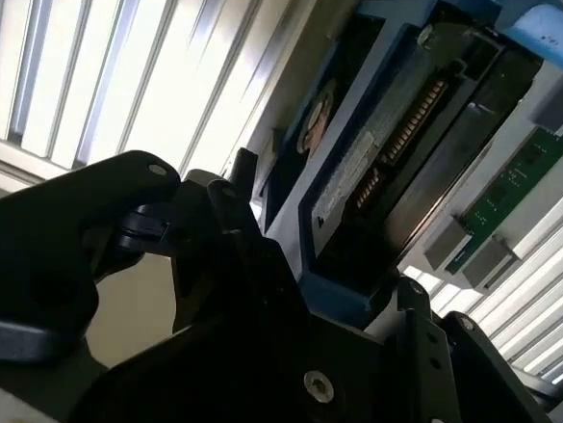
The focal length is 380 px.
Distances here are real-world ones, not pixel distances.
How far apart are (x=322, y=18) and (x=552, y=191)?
0.633ft

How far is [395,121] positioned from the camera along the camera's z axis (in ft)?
0.288

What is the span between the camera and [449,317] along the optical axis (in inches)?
4.32

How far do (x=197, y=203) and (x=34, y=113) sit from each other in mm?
195

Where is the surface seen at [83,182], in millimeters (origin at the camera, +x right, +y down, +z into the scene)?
(-43, -6, 84)

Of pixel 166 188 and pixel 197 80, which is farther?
pixel 197 80

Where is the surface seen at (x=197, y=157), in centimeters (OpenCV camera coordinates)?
(-5.5, -3.5, 25.1)

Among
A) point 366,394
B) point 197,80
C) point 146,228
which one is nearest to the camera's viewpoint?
point 366,394

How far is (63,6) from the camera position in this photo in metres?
0.210

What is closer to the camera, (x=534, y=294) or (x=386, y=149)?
(x=386, y=149)

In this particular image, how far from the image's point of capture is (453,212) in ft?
0.850

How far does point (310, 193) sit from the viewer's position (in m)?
0.129

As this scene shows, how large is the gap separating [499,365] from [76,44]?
0.823 feet

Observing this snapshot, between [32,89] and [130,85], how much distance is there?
2.33 inches

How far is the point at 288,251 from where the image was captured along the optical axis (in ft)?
0.389

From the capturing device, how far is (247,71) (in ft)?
0.737

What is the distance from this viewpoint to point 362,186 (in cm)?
9.3

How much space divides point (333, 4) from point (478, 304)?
0.258 meters

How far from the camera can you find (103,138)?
24.6cm

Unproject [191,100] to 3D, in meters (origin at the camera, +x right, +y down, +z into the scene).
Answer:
(-0.055, -0.067, 0.233)

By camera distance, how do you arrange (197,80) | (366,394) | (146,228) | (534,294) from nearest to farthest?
(366,394) < (146,228) < (197,80) < (534,294)

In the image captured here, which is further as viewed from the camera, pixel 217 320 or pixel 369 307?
pixel 369 307

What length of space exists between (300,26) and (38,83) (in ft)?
0.518
